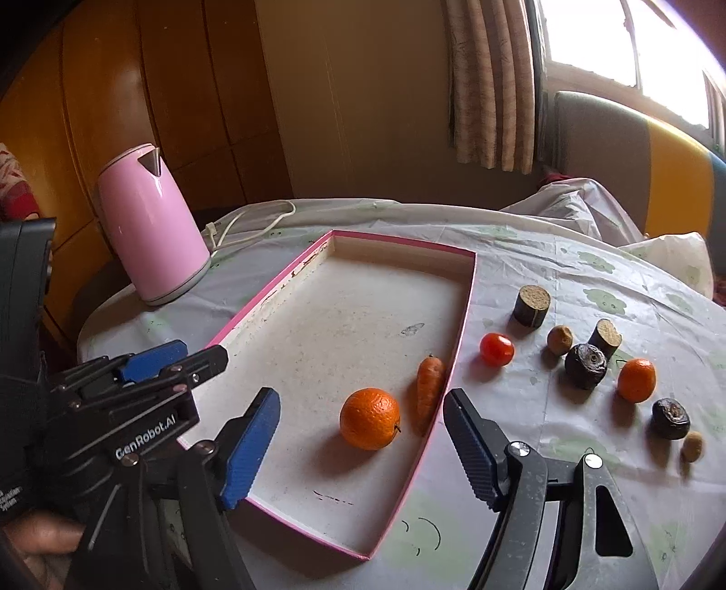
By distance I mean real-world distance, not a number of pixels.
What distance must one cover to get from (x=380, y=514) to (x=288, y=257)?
33.1cm

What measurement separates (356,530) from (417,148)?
1356mm

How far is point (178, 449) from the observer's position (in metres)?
0.171

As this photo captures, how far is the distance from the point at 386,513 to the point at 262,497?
0.265 ft

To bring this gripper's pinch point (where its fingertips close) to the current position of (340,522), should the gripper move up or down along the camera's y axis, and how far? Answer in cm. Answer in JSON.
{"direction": "down", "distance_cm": 8.7}

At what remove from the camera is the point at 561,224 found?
451mm

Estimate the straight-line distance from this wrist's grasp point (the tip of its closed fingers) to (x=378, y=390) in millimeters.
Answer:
37

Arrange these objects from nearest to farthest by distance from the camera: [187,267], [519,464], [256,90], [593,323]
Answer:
[519,464]
[593,323]
[187,267]
[256,90]

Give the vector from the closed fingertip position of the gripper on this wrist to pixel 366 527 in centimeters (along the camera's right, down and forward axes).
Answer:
(0.3, 8.8, 0.1)

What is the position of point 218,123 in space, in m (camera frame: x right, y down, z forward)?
(-0.705, -0.958, 1.002)

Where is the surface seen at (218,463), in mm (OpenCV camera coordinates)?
(-40, 41, 64)

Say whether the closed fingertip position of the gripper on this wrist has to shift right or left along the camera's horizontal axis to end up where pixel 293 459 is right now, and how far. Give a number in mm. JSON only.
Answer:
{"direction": "left", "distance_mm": 46}

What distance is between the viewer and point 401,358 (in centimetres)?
22.5

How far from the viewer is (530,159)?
0.752 m

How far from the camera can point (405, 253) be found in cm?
32.2

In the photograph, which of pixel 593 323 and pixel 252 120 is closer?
pixel 593 323

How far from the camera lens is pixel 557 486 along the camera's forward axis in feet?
0.182

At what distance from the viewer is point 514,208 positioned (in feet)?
2.033

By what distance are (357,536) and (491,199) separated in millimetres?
1268

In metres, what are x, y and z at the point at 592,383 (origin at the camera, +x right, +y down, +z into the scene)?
(0.190, 0.054, 0.165)

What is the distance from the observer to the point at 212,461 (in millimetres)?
64

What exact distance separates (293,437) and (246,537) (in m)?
0.082

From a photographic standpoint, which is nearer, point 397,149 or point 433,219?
point 433,219

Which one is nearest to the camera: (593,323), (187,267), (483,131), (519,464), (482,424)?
(519,464)

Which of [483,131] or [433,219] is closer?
[433,219]

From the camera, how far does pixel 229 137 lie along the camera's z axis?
1103 mm

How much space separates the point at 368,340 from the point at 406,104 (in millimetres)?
1245
